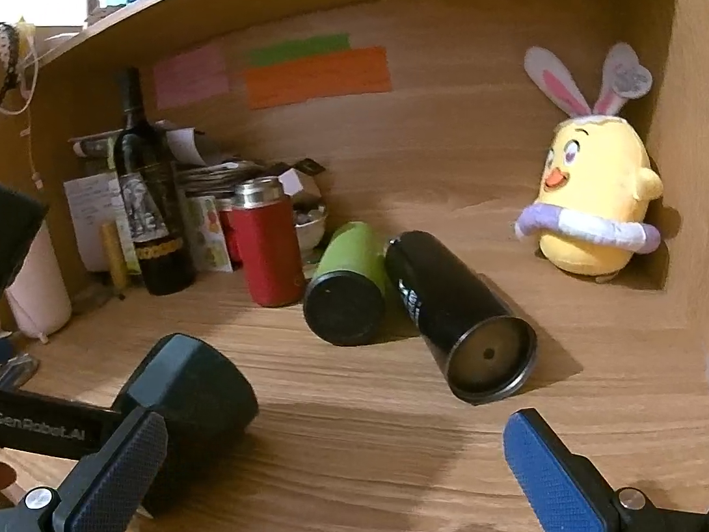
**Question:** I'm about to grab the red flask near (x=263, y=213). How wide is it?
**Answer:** 6.0 cm

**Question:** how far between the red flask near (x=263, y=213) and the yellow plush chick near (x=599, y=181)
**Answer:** 33.1 cm

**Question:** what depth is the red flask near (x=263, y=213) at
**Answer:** 37.4 cm

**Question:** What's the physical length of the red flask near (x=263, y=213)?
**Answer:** 13.0 cm

